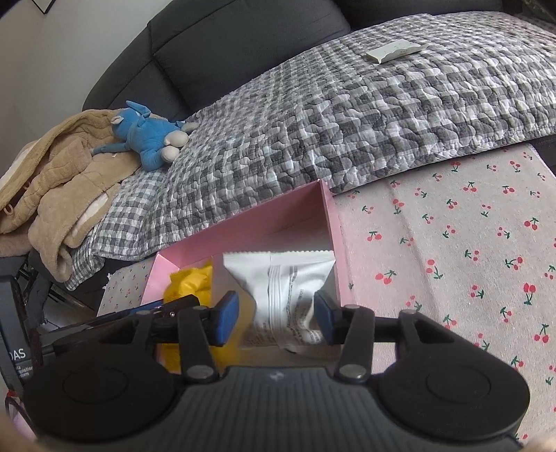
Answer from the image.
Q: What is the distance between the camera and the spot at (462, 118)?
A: Roughly 19.9 cm from the viewpoint.
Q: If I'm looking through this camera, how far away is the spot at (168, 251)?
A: Somewhere near 33.7 cm.
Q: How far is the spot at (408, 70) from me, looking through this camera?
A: Looks like 23.6 cm.
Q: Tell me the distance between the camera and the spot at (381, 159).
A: Close to 24.3 cm.
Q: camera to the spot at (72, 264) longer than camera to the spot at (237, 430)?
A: Yes.
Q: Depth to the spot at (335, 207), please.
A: 27.1 cm.
